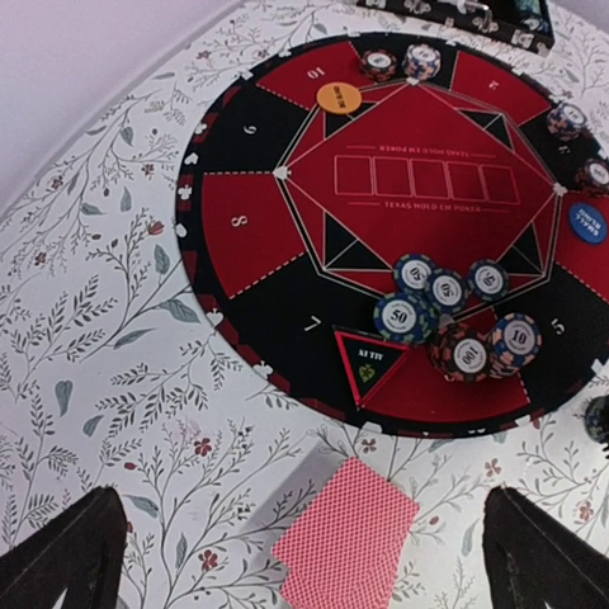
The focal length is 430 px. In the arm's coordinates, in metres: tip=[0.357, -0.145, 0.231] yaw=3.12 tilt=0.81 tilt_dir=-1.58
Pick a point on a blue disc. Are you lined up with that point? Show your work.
Blue disc: pixel (589, 225)
Where the gripper would land, going straight down: (307, 475)
Error right in the image ≈ 0.289 m
Error up in the image ≈ 0.216 m
Image right, in the arm's axes = (cos(yaw), sin(yaw)) = (cos(3.12), sin(3.12)) = (-1.000, 0.022)
Image up, in the arm's axes = (-sin(yaw), cos(yaw)) = (-0.022, -1.000)
Move = error right × image right + error up × image up = 0.289 × (-1.000, 0.022) + 0.216 × (-0.022, -1.000) = (-0.294, -0.210) m
New position = tip + move = (0.357, -0.145) + (-0.294, -0.210) = (0.063, -0.355) m
Length of the move = √((-0.294)² + (-0.210)²) = 0.361 m
Lined up (within 0.02 m)? 0.361 ≥ 0.02, so no
